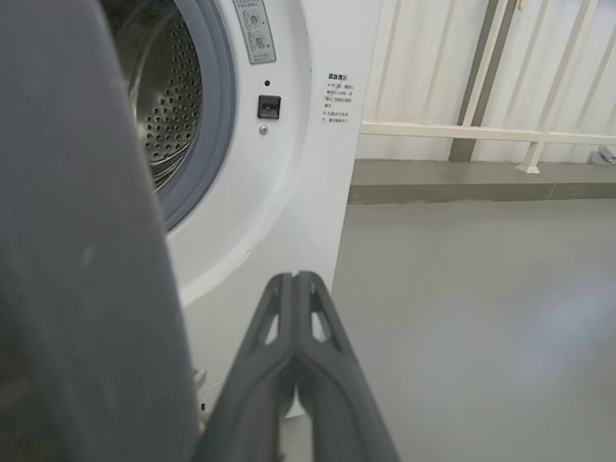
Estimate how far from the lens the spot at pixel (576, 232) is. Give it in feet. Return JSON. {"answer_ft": 4.5}
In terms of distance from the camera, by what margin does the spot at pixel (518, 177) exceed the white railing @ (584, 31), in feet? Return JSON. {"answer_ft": 0.8}
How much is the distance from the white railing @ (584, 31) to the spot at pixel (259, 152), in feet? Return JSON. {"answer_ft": 4.5}
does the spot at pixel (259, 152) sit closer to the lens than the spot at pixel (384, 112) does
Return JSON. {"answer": true}
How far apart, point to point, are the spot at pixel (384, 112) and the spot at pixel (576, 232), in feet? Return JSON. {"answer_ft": 2.3}
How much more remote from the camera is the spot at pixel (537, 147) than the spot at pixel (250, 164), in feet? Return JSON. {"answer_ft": 3.6}
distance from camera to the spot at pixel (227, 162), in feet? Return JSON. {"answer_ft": 1.4}
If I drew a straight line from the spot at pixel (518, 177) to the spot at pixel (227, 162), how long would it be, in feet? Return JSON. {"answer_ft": 4.6}
